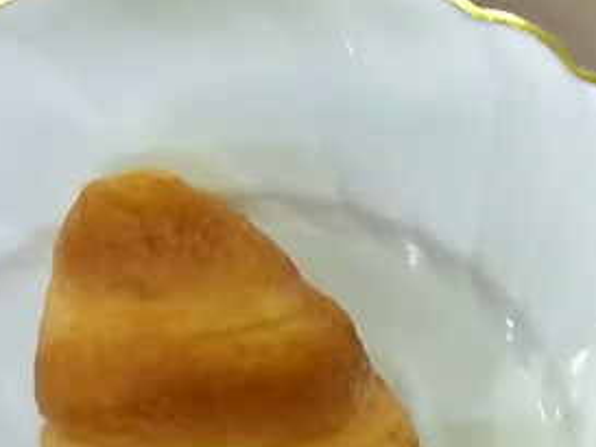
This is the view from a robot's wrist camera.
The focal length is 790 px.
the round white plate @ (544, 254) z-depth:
0.13 meters
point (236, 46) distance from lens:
0.12 meters
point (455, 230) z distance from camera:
0.13 meters
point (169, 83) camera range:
0.12 meters
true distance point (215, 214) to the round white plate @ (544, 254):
0.06 meters
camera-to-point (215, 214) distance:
0.11 meters
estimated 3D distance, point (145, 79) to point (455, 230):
0.05 meters
